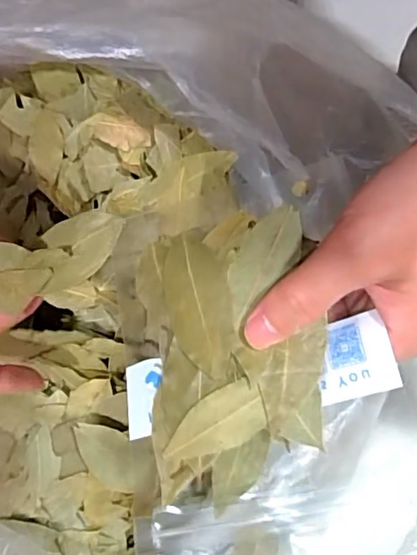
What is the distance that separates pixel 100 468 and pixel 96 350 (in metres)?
0.068

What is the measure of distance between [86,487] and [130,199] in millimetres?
183

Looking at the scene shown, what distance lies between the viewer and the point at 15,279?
26.6 cm

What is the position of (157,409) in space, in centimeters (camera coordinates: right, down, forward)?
(-2.2, 5.6, 23.2)

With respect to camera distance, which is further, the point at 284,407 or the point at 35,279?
the point at 35,279

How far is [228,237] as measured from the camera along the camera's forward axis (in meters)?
0.250

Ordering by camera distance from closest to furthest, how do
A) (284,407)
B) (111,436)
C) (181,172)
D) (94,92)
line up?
1. (284,407)
2. (111,436)
3. (181,172)
4. (94,92)

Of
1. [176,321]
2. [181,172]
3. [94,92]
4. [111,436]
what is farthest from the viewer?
[94,92]

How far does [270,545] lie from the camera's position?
0.906 ft

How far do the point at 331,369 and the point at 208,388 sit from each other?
0.052 m

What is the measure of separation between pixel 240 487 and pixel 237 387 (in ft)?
0.129

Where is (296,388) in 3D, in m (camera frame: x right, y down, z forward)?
(0.036, 0.045, 0.221)

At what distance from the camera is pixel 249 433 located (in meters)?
0.217

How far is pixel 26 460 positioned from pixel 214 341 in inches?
6.46

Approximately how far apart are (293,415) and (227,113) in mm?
212

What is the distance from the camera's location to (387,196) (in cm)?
20.0

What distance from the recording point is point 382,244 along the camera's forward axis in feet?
0.639

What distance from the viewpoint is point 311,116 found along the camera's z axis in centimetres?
34.1

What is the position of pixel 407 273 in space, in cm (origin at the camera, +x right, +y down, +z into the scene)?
(7.4, -0.1, 20.0)

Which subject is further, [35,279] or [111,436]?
[111,436]

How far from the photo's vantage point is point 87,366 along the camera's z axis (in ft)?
1.074

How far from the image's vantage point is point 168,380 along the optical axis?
9.19 inches

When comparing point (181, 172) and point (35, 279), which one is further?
point (181, 172)
